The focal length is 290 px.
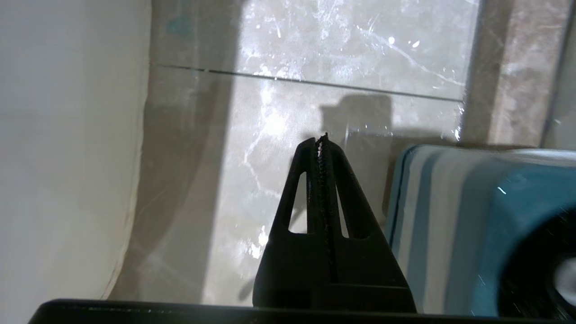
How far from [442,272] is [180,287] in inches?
9.74

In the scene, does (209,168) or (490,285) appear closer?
(490,285)

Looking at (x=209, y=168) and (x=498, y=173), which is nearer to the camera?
(x=498, y=173)

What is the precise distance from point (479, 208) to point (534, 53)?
19.6 centimetres

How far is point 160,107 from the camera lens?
285 mm

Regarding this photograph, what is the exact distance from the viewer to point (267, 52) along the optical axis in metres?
0.29

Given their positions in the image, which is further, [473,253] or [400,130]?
[400,130]

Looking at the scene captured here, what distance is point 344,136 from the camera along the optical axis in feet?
0.94

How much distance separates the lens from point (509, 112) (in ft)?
0.80

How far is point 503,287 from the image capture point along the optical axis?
0.397ft

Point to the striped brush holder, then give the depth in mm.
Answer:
(454,225), 147 mm

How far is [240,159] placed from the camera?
280mm

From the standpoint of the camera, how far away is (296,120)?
0.918 feet

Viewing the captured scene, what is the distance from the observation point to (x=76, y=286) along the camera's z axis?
9.70 inches

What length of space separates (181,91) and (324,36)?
0.499 ft

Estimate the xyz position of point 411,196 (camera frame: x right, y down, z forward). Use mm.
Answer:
(93, 26, 218)

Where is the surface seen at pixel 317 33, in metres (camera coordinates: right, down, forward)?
(0.029, -0.129, 0.288)

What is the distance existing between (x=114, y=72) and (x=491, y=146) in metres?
0.34
